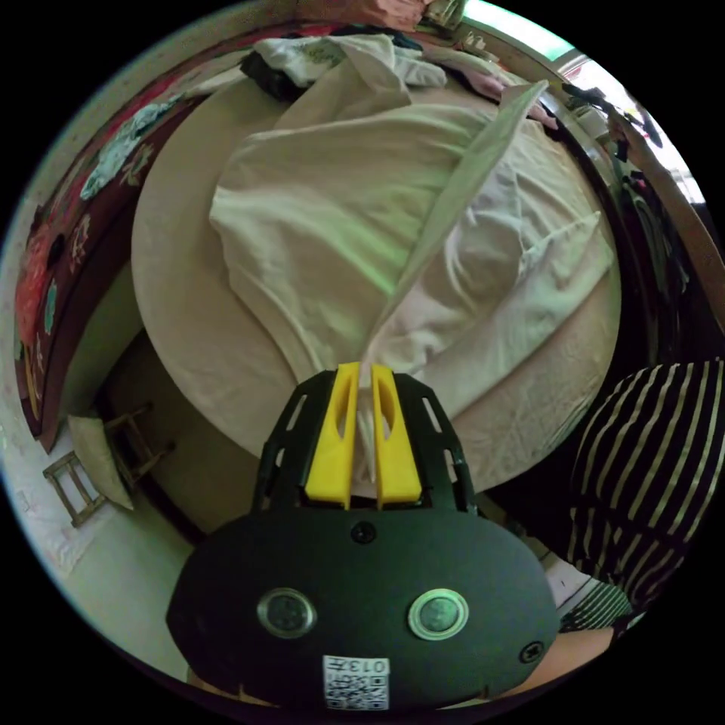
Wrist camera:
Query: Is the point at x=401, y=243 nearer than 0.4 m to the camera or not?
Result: Yep
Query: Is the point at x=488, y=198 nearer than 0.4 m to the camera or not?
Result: Yep
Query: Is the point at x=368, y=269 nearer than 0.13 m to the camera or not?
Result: Nope
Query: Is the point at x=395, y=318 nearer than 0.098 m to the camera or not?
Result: Nope
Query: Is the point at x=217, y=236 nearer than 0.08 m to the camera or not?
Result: Nope
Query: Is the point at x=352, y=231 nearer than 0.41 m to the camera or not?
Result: Yep
